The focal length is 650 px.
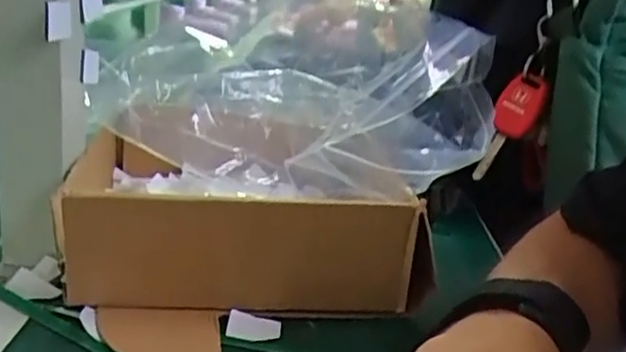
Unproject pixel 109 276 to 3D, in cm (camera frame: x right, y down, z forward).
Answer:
(-11.4, 5.7, 36.8)

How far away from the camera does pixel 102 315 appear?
37.2 centimetres

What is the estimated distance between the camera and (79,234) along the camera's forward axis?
1.158ft

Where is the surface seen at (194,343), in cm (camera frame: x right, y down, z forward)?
(-7.0, 9.8, 38.5)

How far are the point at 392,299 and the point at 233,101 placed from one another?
193mm

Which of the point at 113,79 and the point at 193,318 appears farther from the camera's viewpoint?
the point at 113,79

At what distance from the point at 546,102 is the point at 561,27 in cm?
6.1

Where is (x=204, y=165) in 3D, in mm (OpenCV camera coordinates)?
(-81, -8, 488)

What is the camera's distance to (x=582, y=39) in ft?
1.62

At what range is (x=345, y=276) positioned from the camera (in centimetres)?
39.3

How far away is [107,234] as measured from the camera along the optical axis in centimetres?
35.5

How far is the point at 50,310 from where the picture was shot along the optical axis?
1.184 feet

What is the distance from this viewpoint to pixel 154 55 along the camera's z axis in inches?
18.44

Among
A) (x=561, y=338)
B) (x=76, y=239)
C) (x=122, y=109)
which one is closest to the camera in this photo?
(x=561, y=338)

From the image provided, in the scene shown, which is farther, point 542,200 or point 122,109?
point 542,200

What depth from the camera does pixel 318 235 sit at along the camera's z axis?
14.82 inches

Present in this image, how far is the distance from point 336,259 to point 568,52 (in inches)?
10.72

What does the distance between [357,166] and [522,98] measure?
22.2cm

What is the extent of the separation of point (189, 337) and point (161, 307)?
0.03 metres

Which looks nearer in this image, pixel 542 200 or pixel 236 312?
pixel 236 312

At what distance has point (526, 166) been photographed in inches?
21.70

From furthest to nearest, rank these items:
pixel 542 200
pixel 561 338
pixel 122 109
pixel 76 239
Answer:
pixel 542 200 → pixel 122 109 → pixel 76 239 → pixel 561 338

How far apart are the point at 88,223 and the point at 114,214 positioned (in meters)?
0.01
